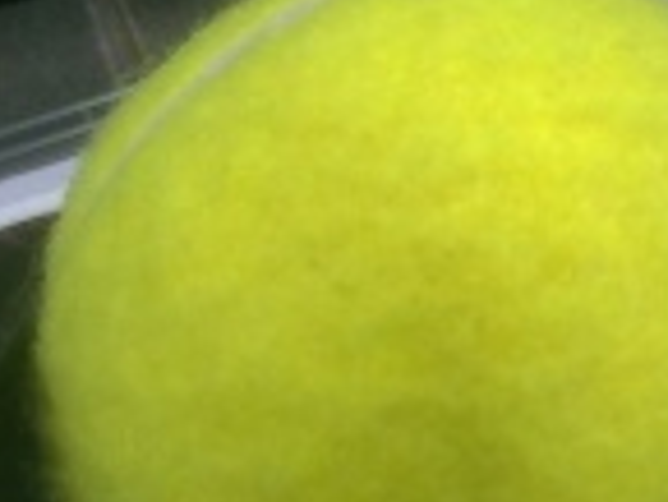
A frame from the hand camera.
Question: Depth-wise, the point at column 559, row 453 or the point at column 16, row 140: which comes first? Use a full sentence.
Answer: Comparing the point at column 559, row 453 with the point at column 16, row 140, the nearer to the camera is the point at column 559, row 453.

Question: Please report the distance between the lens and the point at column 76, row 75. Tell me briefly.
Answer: The depth of the point at column 76, row 75 is 53.1in.

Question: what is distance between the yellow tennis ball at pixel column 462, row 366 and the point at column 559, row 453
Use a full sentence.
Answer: The distance separating the yellow tennis ball at pixel column 462, row 366 and the point at column 559, row 453 is roughly 0.3in.

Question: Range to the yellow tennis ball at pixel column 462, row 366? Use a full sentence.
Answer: In camera coordinates, the yellow tennis ball at pixel column 462, row 366 has a depth of 2.5in.

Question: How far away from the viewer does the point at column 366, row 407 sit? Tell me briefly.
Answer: The point at column 366, row 407 sits 2.5in from the camera.

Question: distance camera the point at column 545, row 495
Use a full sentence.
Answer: The depth at the point at column 545, row 495 is 2.5in.

